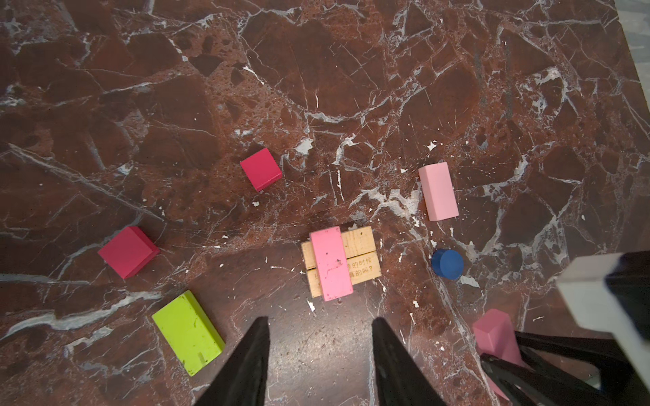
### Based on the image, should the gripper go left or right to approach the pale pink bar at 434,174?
right

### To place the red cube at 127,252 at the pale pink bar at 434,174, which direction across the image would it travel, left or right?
right

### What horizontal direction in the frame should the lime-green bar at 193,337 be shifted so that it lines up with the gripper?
right

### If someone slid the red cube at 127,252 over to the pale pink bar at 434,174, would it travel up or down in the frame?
up

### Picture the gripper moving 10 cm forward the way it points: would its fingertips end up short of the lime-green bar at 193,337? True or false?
False

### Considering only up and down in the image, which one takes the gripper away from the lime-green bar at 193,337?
up

